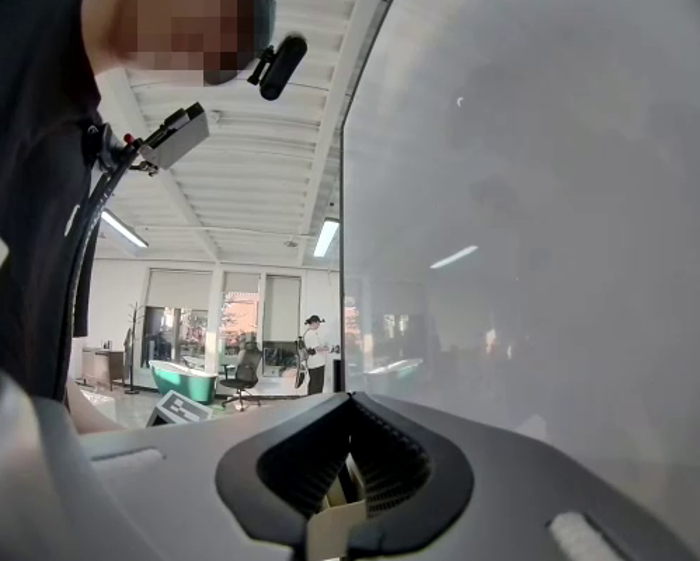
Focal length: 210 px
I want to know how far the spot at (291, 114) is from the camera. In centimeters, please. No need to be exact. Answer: Approx. 137 cm
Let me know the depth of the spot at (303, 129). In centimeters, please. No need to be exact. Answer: Approx. 152 cm
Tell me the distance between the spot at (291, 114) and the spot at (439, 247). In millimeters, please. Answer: Approx. 1827 mm
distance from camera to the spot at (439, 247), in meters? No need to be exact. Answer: Approx. 0.15 m
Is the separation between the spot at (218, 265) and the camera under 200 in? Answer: Yes
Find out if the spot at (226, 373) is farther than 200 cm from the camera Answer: Yes
